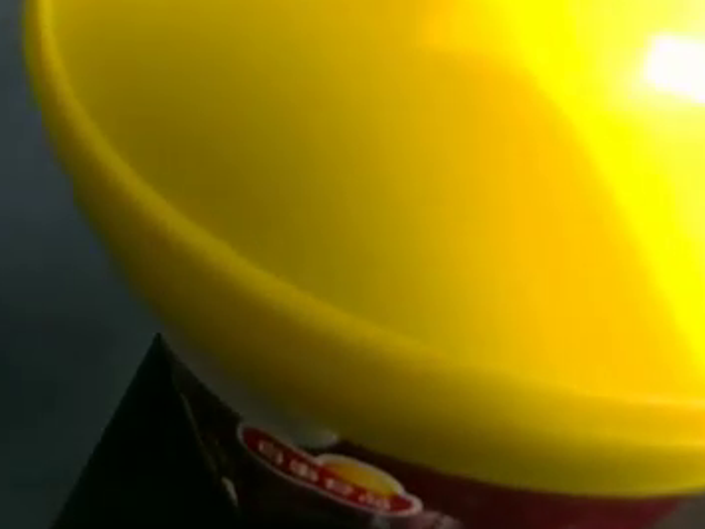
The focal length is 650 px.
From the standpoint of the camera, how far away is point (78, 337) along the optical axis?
0.771 feet

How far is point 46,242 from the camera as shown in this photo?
25.1 centimetres

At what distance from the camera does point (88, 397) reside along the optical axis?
0.23 metres

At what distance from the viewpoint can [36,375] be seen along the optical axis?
0.23 metres

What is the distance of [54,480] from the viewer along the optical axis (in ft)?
0.69

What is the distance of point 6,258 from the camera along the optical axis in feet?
0.80

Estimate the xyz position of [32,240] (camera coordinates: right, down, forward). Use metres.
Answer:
(-0.126, -0.009, 0.250)

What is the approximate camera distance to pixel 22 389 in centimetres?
22.3

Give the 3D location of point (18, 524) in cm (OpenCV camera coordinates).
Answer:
(-10.6, 8.2, 20.2)

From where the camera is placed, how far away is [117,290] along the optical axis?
0.811 ft

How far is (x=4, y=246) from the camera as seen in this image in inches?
9.71
